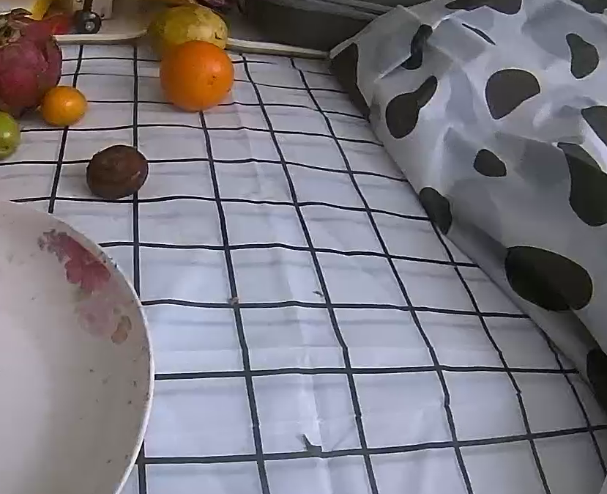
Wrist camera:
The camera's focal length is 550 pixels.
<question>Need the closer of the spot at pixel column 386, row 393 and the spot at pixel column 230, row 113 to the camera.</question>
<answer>The spot at pixel column 386, row 393, it seems.</answer>
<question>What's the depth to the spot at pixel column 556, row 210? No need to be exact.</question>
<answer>Somewhere near 312 mm.</answer>
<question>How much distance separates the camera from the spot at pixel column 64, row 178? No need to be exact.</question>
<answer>The camera is 303 mm from the spot at pixel column 64, row 178.</answer>
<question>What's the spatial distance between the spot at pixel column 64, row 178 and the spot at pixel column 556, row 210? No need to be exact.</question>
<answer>I get 294 mm.</answer>
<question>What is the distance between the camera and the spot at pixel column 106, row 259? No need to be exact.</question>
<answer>Somewhere near 216 mm.</answer>
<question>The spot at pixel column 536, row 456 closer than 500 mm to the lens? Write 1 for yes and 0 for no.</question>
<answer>1</answer>
